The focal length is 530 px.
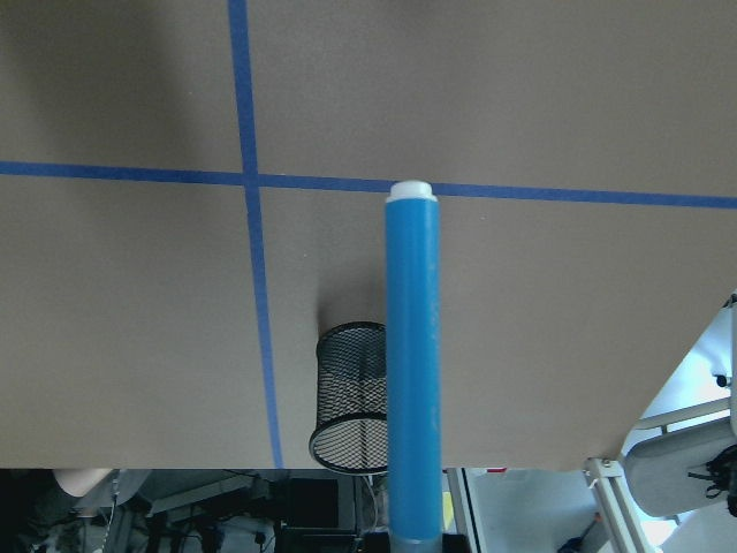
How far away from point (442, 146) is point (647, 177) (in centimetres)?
15.0

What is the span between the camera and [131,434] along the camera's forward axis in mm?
574

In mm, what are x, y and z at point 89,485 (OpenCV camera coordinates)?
(-516, 390, 977)

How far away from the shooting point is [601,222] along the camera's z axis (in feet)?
1.307

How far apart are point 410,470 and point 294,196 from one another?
0.889ft

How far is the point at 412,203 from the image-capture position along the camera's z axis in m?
0.127

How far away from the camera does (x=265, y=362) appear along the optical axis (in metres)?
0.498

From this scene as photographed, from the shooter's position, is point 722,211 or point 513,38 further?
point 722,211

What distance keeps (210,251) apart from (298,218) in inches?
2.97

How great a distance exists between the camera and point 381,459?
1.517 ft

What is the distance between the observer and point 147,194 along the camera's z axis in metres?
0.366

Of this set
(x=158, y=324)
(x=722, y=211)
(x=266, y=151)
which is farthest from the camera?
(x=158, y=324)

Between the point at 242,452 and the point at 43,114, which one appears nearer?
the point at 43,114

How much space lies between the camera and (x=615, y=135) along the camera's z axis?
1.145ft

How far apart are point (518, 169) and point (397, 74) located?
10.9cm

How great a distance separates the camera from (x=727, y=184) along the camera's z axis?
0.379 m

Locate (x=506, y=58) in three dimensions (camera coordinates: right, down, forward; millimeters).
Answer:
(81, -127, 311)

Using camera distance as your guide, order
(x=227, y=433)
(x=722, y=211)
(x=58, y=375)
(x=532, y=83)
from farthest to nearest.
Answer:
(x=227, y=433), (x=58, y=375), (x=722, y=211), (x=532, y=83)

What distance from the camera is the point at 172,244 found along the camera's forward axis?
0.397m

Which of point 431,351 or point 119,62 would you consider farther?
point 119,62

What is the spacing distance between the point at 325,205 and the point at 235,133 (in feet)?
0.259

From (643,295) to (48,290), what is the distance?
1.611 feet

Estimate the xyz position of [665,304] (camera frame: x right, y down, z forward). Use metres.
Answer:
(0.258, 0.026, 0.462)
